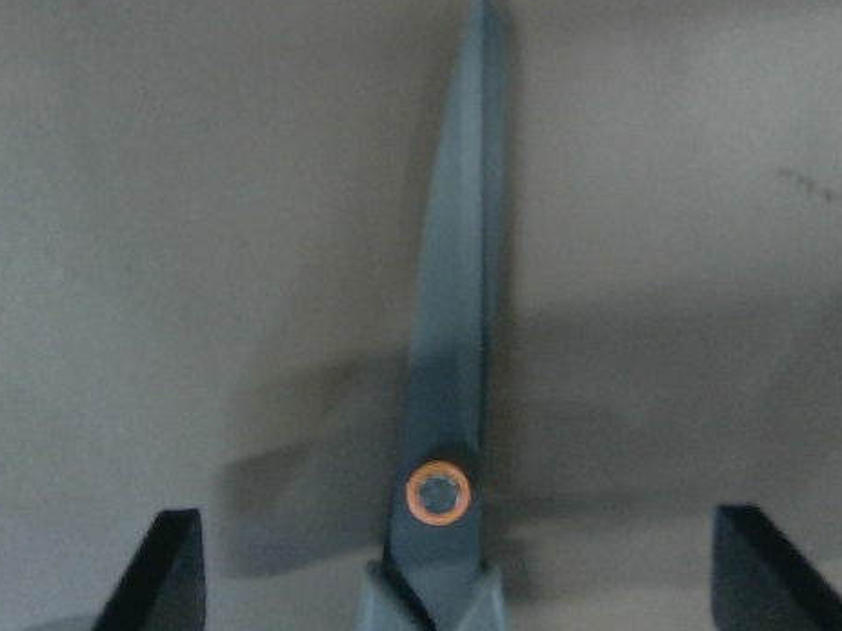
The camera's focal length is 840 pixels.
Say how far the tool tip is from the blade at x=437, y=560. -> ~1.5 cm.
